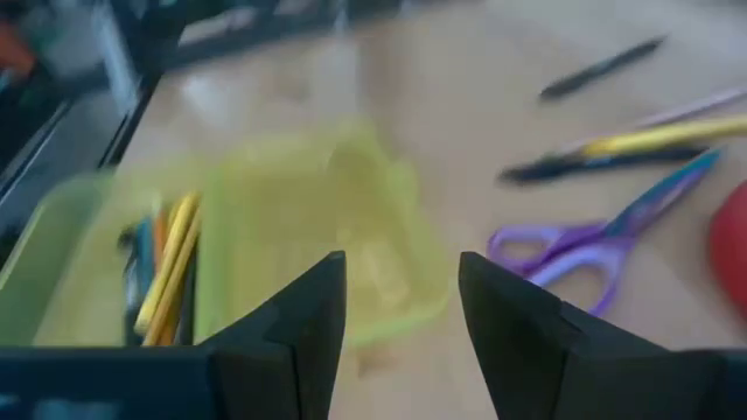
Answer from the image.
**Question:** To get rid of the dark pen at (560,163) with a single half-width crop, which side should I cut away, right or left?
**Answer:** right

**Question:** Would the lone black pen at (601,67) lead if the lone black pen at (601,67) and the purple-handled scissors at (590,238) got reeled in toward the camera together?
**Answer:** no

